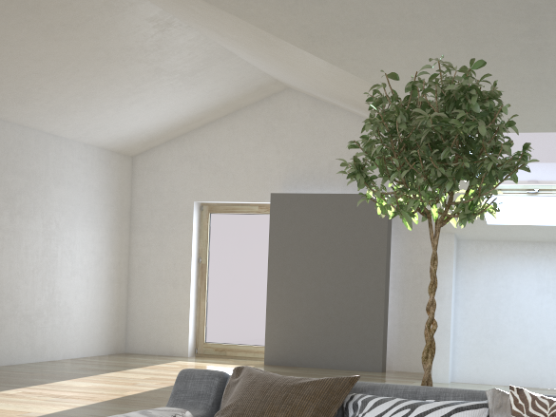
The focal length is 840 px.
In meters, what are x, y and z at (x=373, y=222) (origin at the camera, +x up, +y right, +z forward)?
(-0.17, 1.20, 10.60)

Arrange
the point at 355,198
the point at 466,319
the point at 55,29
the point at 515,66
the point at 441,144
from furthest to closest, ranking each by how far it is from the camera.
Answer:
the point at 355,198 > the point at 466,319 > the point at 55,29 > the point at 515,66 > the point at 441,144

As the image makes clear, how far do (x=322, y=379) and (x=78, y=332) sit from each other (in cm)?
870

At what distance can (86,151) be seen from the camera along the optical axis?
37.8 ft

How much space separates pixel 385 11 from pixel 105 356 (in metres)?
6.94

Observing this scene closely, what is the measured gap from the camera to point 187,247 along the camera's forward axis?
1198 centimetres

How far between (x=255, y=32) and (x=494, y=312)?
424 centimetres

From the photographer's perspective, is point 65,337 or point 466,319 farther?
point 65,337

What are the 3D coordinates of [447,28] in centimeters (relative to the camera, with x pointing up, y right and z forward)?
(134, 126, 636)

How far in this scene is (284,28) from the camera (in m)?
6.81

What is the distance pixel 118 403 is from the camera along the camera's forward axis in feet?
23.7

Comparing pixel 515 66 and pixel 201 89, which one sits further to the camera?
pixel 201 89

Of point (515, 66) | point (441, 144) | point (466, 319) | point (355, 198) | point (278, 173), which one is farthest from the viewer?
point (278, 173)

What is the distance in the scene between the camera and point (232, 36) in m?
8.37

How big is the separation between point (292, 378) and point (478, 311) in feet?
22.1

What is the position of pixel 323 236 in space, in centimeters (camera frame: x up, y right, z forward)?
(-35, 58, 1085)

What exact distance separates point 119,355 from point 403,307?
3.96m

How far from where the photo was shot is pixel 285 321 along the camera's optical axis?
431 inches

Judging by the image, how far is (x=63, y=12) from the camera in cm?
832

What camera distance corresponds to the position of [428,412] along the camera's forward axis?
2.80m

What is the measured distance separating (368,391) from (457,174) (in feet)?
2.98

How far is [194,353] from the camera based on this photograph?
12.0 m

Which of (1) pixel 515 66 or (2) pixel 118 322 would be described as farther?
(2) pixel 118 322
